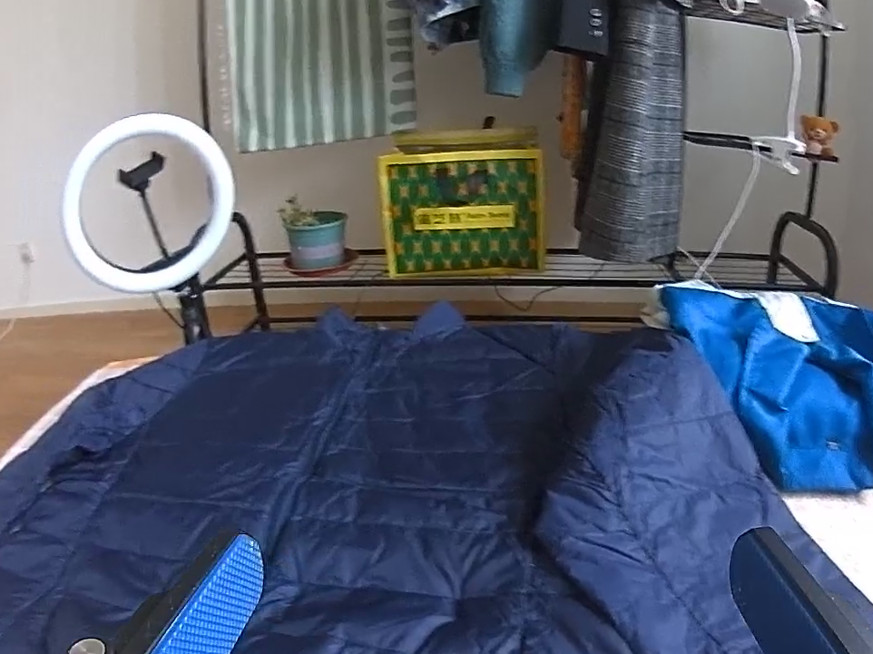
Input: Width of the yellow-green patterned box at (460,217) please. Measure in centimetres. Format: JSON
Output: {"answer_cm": 32.5}
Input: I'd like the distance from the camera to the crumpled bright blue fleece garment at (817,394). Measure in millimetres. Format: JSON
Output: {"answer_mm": 444}
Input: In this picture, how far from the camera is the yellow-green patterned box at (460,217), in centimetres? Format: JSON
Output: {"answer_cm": 108.3}
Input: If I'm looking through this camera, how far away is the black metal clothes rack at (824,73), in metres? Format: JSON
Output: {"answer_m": 0.951}
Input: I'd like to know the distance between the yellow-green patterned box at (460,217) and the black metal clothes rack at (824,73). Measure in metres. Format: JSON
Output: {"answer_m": 0.885}
